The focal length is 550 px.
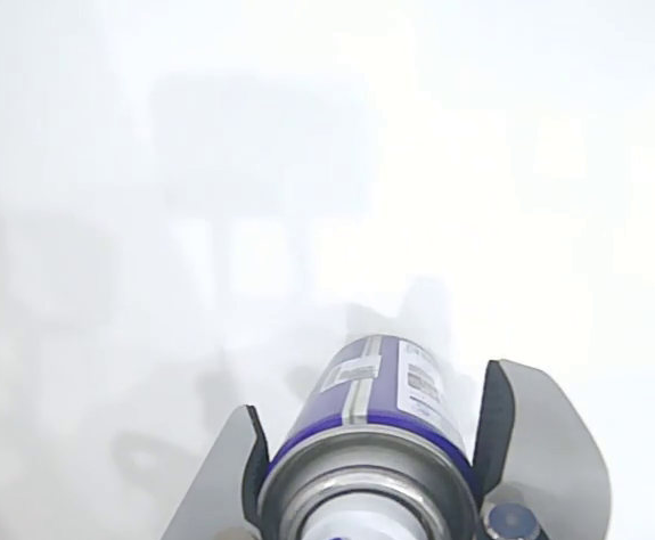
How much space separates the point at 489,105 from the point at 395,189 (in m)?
0.038

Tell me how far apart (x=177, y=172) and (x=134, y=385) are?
7.7cm

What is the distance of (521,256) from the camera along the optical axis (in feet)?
0.578

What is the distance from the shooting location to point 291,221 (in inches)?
7.36

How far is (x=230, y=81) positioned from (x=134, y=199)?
4.9 centimetres

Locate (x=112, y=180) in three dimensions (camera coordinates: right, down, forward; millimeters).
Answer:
(-70, -27, 194)

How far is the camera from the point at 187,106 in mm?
187

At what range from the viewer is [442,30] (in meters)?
0.173

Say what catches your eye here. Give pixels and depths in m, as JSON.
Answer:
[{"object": "spray can", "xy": [369, 464], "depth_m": 0.093}]

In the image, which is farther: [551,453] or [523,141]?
[523,141]

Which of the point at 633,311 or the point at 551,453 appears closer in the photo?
the point at 551,453

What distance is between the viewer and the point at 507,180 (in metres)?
0.174

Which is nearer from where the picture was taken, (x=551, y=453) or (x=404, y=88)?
(x=551, y=453)

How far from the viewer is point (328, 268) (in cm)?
18.6

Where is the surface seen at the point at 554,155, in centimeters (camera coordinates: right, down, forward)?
(7.0, -3.5, 17.2)

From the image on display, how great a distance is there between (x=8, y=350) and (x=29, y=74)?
94mm

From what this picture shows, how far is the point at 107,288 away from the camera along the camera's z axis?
0.653 feet

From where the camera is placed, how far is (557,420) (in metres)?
0.098
